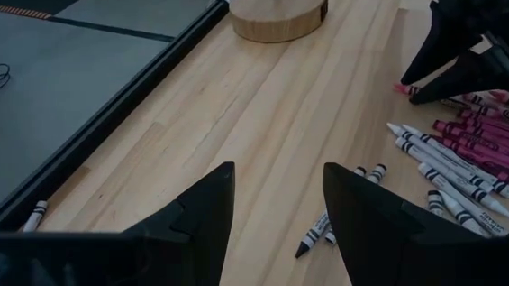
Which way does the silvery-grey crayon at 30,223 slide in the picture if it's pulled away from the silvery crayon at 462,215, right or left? left
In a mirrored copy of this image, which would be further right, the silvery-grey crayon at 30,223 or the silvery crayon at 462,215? the silvery-grey crayon
